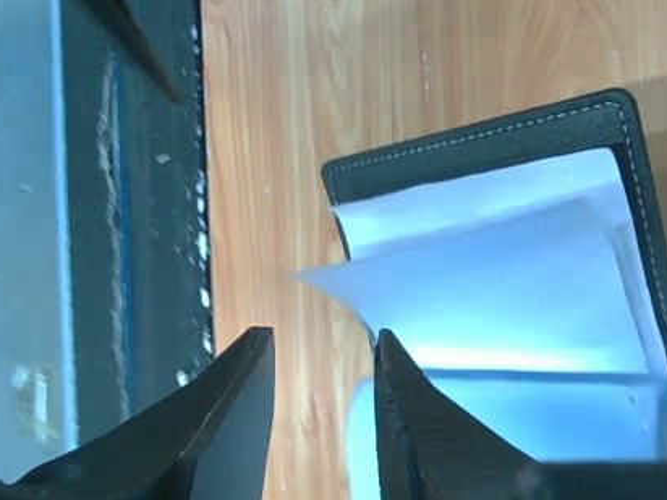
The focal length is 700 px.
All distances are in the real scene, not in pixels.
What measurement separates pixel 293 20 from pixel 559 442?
184mm

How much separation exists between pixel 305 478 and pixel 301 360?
0.046 meters

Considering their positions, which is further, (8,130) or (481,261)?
(8,130)

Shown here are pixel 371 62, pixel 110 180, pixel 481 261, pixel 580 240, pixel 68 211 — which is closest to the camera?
pixel 580 240

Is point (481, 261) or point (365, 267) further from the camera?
point (365, 267)

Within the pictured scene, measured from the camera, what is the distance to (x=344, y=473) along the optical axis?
10.13 inches

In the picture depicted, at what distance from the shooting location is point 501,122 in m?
0.183

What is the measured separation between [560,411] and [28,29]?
15.02 inches

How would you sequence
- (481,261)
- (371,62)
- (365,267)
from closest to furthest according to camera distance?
1. (481,261)
2. (365,267)
3. (371,62)

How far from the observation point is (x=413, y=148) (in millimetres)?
201

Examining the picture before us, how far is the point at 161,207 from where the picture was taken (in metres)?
0.334

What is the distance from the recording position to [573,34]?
0.198 metres

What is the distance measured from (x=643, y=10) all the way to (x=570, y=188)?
0.057 metres

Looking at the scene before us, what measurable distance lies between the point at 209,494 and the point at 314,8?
221 millimetres

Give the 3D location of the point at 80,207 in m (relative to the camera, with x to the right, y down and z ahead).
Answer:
(-0.137, -0.023, 0.381)

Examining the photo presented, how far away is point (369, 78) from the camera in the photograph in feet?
0.815

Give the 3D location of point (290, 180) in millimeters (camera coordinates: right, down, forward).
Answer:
(-17, -27, 275)

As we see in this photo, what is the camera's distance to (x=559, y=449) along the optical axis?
0.625 ft

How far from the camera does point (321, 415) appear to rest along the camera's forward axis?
265 millimetres

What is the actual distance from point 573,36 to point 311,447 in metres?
0.173

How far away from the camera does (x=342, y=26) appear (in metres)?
0.257

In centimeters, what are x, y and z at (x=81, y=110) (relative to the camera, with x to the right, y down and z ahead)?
(-13.6, -7.5, 37.8)

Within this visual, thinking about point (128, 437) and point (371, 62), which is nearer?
point (128, 437)
